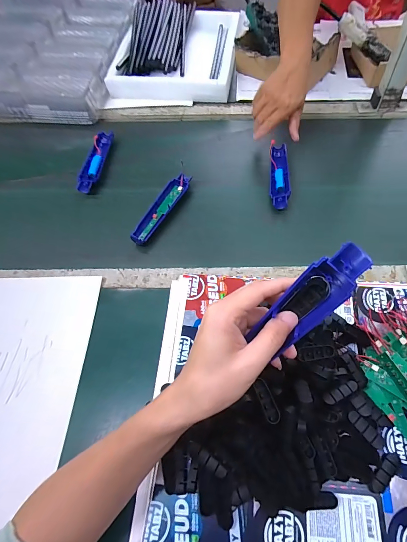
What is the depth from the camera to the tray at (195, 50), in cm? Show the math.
Edge pixels: (110, 64), (234, 64)
Physical size parallel to the image plane ≈ 33.1 cm
Apparent size = 234 - 110 = 124 px
Focal length ≈ 300 px
Distance from the camera = focal length × physical size / apparent size = 300 × 33.1 / 124 = 80.1 cm
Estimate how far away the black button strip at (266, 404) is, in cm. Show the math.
Edge pixels: (256, 379), (276, 424)
Physical size parallel to the image plane ≈ 5.4 cm
Apparent size = √((276 - 256)² + (424 - 379)²) = 49 px
Distance from the camera = focal length × physical size / apparent size = 300 × 5.4 / 49 = 33.1 cm
